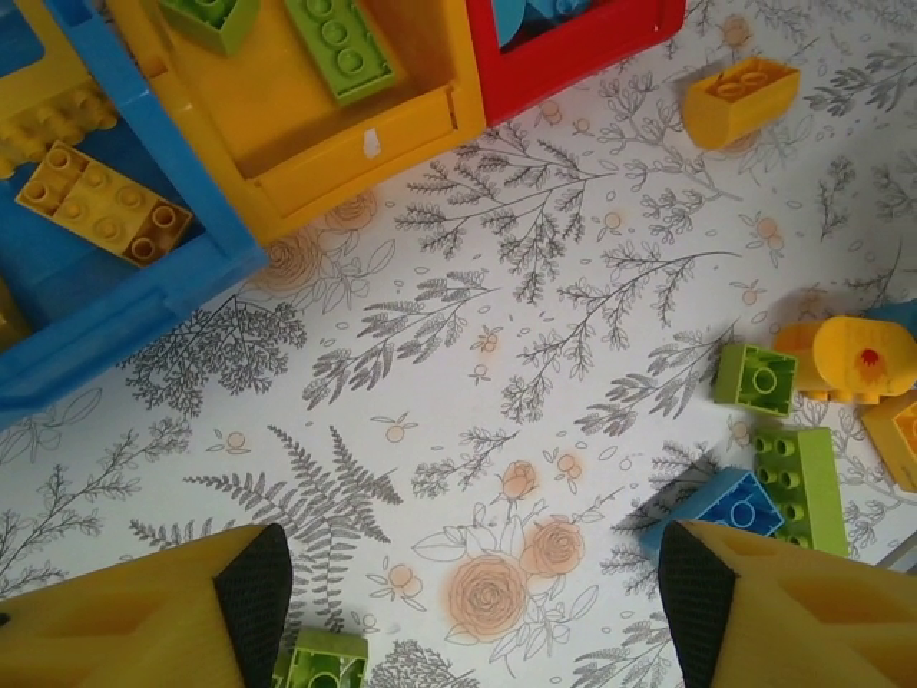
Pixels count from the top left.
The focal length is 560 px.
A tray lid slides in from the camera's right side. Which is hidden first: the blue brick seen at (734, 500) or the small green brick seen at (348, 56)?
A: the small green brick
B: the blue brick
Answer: B: the blue brick
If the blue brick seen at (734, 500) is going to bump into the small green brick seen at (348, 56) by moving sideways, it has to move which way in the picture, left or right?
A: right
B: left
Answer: B: left
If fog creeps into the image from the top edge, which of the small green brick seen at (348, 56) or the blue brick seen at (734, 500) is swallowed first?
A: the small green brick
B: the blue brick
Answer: A: the small green brick
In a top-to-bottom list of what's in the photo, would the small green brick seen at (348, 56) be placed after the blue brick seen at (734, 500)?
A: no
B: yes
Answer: A: no
